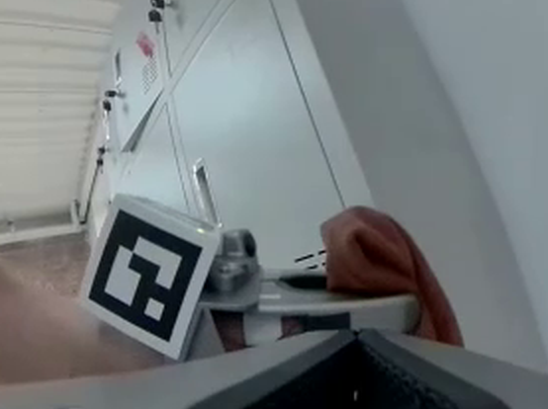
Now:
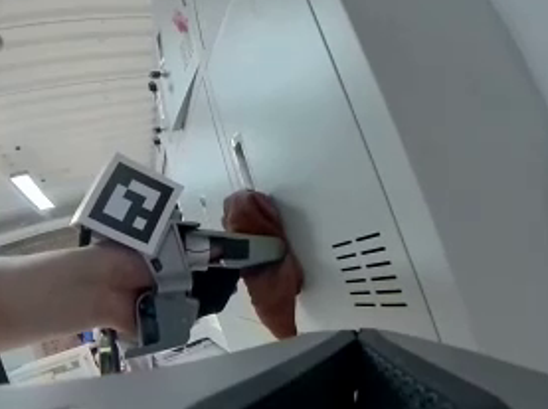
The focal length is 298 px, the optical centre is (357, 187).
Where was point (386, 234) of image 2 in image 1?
hidden
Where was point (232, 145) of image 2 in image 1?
[193, 170]
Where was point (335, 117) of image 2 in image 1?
[304, 153]
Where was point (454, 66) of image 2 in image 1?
[400, 117]
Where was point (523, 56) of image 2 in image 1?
[457, 109]
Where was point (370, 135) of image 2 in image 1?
[335, 170]
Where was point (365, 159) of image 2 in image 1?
[329, 189]
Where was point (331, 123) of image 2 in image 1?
[300, 158]
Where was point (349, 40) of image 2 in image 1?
[322, 91]
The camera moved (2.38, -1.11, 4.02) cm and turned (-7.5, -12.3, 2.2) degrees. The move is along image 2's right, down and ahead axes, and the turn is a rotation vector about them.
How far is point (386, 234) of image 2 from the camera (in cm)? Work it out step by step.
Match in image 1: hidden, so can't triangulate
Depth by eye: about 20.3 cm
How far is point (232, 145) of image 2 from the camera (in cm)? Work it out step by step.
Match in image 1: (193, 170)
Lens distortion: too large to triangulate
Depth by eye: about 39.1 cm
